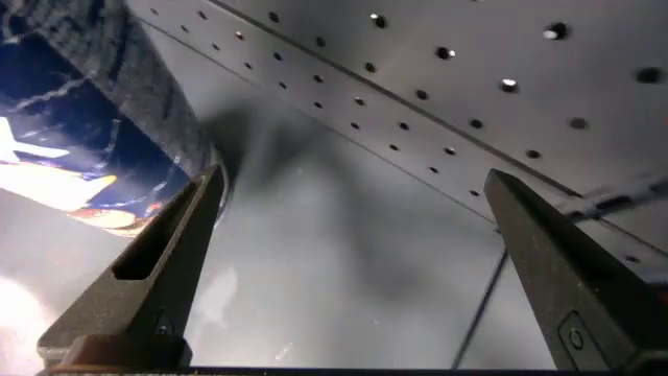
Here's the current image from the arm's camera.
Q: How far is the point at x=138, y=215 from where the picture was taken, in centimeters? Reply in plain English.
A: The point at x=138, y=215 appears at a camera distance of 15.3 centimeters.
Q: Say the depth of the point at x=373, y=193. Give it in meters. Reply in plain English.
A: The point at x=373, y=193 has a depth from the camera of 0.213 meters.
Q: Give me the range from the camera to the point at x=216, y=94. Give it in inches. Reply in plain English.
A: The distance from the camera to the point at x=216, y=94 is 9.1 inches.
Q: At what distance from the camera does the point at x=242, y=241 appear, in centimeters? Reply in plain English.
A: The camera sees the point at x=242, y=241 at a depth of 19.9 centimeters.
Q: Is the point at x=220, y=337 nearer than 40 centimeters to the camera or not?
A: Yes.
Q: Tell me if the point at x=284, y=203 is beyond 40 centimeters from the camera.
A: No.
